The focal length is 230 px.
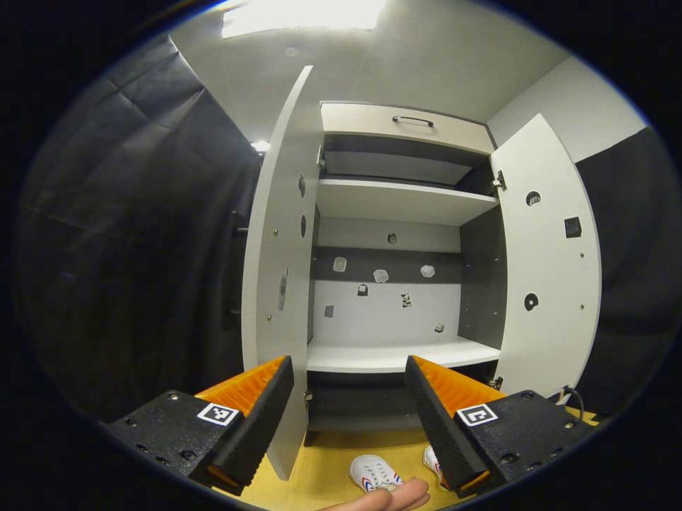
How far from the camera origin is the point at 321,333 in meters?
0.67

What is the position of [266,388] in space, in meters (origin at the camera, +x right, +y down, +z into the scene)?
(-0.043, 0.084, 0.101)

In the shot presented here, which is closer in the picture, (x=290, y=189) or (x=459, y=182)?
(x=290, y=189)

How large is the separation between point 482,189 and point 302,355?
0.63m

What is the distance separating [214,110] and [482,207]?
41.57 inches

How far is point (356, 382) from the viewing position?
601 millimetres

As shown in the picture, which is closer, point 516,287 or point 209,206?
point 516,287

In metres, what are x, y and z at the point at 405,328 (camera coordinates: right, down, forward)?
(0.207, 0.269, 0.681)

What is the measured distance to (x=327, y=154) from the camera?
0.57 m

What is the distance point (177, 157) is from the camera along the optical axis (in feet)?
1.74

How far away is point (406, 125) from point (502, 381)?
2.408 ft

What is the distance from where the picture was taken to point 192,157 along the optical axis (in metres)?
0.61

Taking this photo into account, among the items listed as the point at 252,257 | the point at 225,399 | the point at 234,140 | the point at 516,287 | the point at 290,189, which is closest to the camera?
the point at 225,399

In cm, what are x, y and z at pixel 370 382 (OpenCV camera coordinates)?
(8.8, 45.3, 60.2)

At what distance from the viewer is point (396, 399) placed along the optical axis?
0.49 metres

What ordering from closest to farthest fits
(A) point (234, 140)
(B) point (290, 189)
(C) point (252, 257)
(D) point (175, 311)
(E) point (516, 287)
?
(C) point (252, 257)
(B) point (290, 189)
(E) point (516, 287)
(D) point (175, 311)
(A) point (234, 140)

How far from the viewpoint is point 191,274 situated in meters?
0.69

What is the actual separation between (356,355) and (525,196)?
1.822ft

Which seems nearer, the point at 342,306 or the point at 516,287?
the point at 516,287

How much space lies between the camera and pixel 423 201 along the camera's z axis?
51.8 centimetres

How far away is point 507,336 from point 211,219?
1.05 metres

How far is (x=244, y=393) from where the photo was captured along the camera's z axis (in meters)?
0.09

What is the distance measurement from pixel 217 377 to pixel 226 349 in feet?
0.55
